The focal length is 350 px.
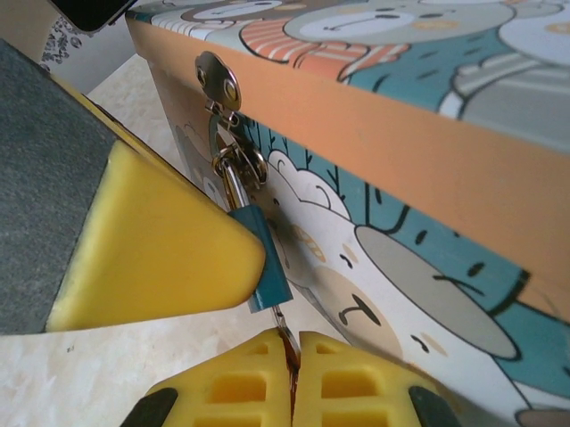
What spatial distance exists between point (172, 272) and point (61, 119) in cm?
3.4

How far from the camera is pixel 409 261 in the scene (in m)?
0.061

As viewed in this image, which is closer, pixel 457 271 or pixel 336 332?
pixel 457 271

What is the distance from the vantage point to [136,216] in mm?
63

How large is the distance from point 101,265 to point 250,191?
0.174ft

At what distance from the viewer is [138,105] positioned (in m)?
0.379

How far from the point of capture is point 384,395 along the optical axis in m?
0.061

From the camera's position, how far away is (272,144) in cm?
8.2

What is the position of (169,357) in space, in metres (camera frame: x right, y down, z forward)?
(-0.058, 0.073, 0.175)

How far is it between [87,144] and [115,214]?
13mm

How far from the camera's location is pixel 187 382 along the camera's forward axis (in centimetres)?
6.5

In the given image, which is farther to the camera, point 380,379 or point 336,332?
point 336,332

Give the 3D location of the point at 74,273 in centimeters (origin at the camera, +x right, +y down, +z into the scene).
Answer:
(-3.7, 1.0, 6.0)

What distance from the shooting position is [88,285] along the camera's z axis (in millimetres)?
61

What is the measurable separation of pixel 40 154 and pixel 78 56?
57.5 cm

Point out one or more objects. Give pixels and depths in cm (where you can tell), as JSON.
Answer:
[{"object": "teal padlock", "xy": [267, 264], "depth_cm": 8.6}, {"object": "key", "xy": [285, 328], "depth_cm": 9.1}, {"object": "box", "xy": [419, 169]}]

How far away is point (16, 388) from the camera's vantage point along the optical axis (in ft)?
0.692
